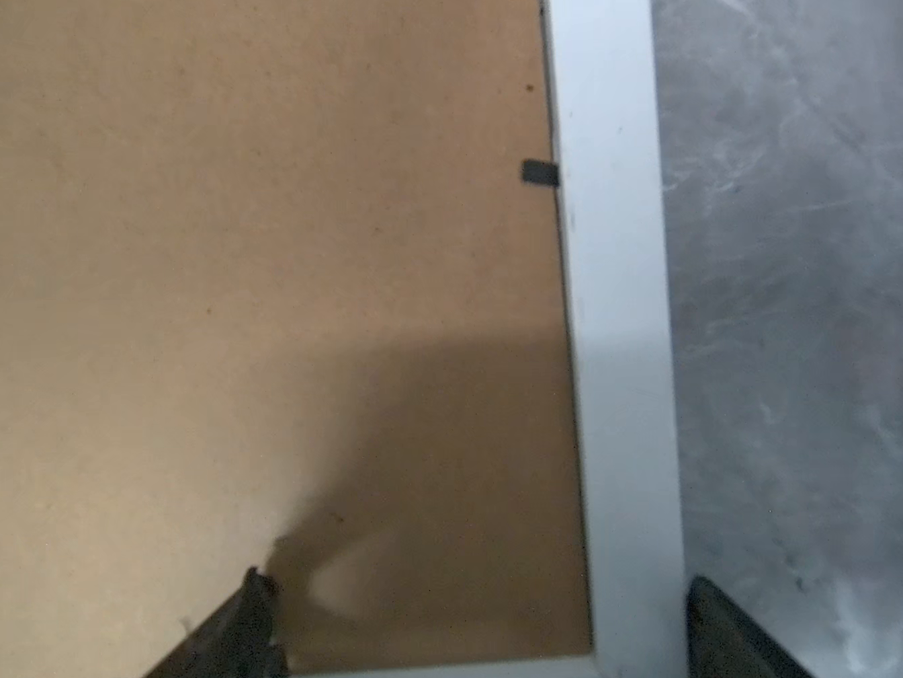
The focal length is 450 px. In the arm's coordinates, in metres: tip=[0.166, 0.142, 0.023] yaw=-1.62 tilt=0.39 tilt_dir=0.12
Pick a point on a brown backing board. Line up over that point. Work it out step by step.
Brown backing board: pixel (147, 268)
Going straight down, the gripper lands at: (468, 590)
Offset right in the image: about -0.070 m
Offset up in the image: about 0.066 m
Image right, in the arm's axes = (cos(yaw), sin(yaw)) = (cos(-1.62), sin(-1.62)) = (-0.049, -0.999)
Image up, in the arm's axes = (-sin(yaw), cos(yaw)) = (0.999, -0.049)
Move = offset right * image right + offset up * image up = -0.070 * (-0.049, -0.999) + 0.066 * (0.999, -0.049) = (0.069, 0.067) m
Target = tip + move = (0.166, 0.142) + (0.069, 0.067) = (0.235, 0.209) m
Distance to move = sqrt(0.069^2 + 0.067^2) = 0.096 m
Lined up before the move (within 0.02 m)? 0.096 >= 0.02, so no
